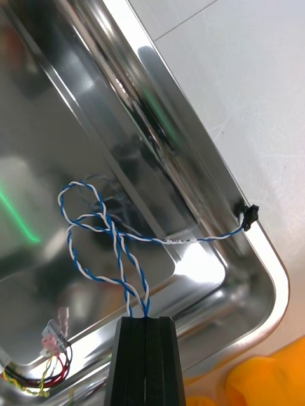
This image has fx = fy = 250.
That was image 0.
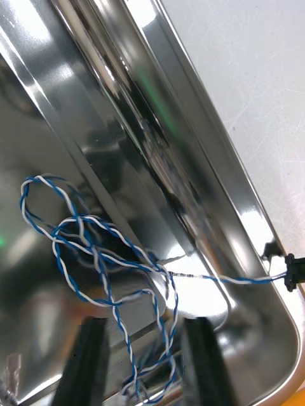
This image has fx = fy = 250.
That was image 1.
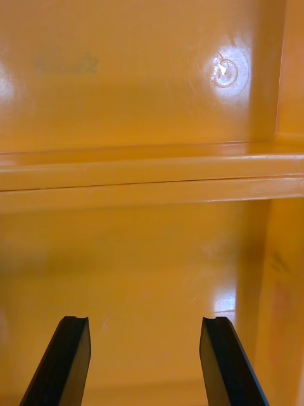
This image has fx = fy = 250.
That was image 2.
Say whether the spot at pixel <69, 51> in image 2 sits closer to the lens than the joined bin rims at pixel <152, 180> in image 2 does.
No

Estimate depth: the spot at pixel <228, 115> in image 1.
Depth: 12 centimetres.

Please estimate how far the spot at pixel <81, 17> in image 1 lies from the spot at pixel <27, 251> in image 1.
Around 11 centimetres.

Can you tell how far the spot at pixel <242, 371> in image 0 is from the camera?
I'd estimate 19 centimetres.

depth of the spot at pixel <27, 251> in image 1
12 centimetres, roughly.

